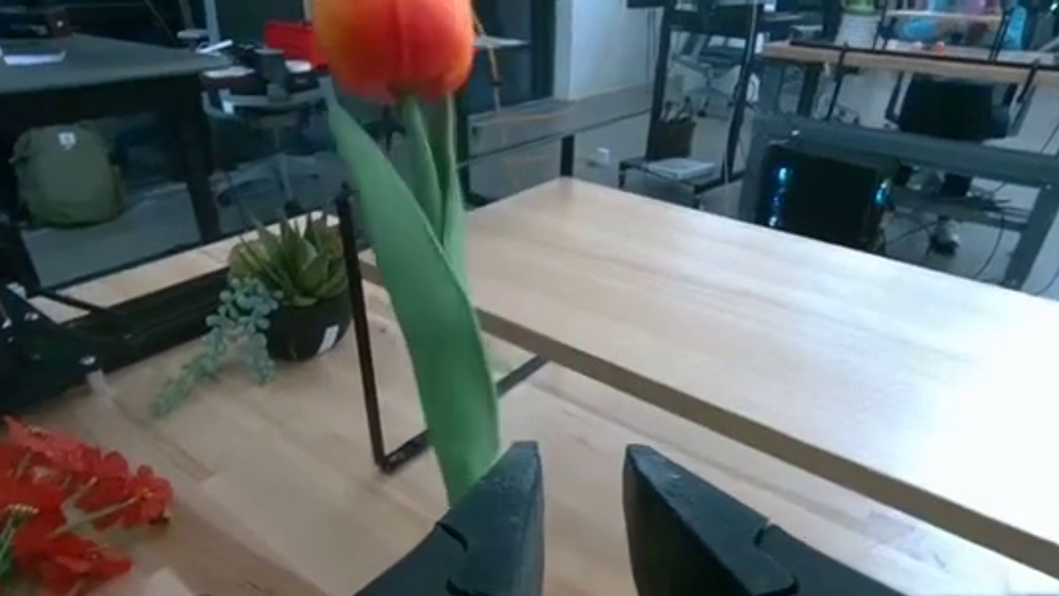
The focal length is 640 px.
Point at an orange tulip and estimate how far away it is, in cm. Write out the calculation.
Position in the image: (396, 42)
Endpoints: (323, 51), (474, 51)
Apparent size = 474 - 323 = 151 px
Actual size: about 2.9 cm
Distance from the camera = focal length * actual size / apparent size = 640 * 2.9 / 151 = 12.3 cm
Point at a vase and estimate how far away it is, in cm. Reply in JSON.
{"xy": [305, 333], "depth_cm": 50.6}
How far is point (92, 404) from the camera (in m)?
0.472
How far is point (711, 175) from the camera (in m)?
3.409
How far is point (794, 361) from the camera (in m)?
0.269
